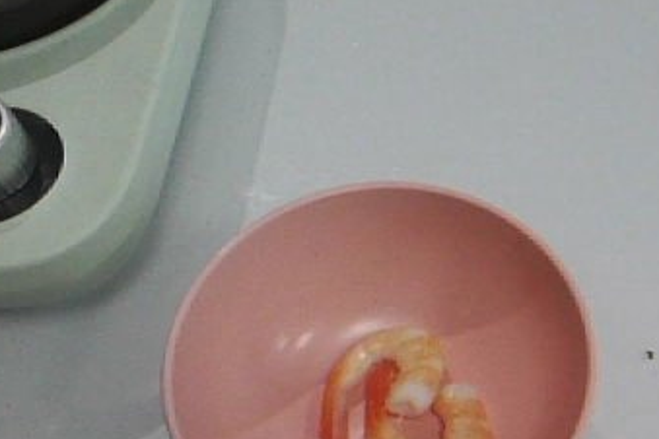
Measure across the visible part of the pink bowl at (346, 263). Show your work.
Real span ≈ 13.3 cm
Opposite edges: (164, 374), (593, 374)
Span in pixels = 593 - 164 = 429 px
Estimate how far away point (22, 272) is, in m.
0.320
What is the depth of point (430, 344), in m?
0.347
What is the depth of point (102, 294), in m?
0.379
